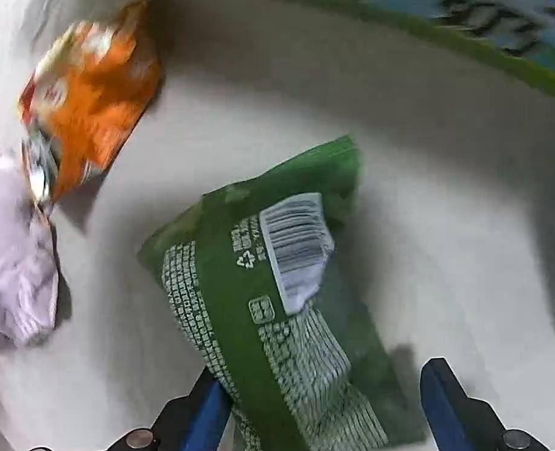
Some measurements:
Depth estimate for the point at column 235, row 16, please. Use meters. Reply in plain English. Depth: 0.140 metres.
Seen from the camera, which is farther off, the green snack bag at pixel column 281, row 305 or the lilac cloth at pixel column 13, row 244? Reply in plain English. That would be the lilac cloth.
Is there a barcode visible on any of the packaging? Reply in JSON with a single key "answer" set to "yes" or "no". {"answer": "yes"}
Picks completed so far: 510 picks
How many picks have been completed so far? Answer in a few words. 510 picks
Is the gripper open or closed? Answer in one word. Open
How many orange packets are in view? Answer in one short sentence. There is one orange packet.
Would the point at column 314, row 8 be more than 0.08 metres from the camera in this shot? yes
